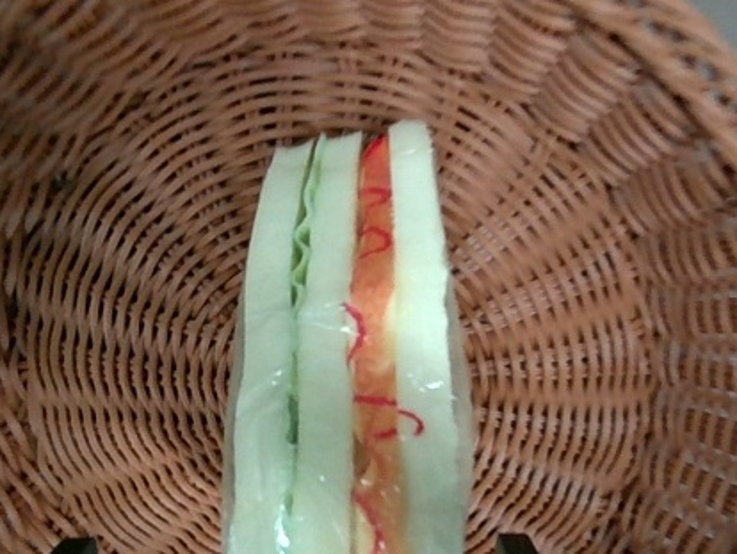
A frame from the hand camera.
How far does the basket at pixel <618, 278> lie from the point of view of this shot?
21.8 cm
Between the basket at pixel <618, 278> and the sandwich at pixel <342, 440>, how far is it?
11.6 cm
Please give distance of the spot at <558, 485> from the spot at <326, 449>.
11.9 cm
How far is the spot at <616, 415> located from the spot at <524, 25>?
12.9 cm
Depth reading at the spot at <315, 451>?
14.7 cm
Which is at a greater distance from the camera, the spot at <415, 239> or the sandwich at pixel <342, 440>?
the spot at <415, 239>
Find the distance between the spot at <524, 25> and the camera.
18.0 cm
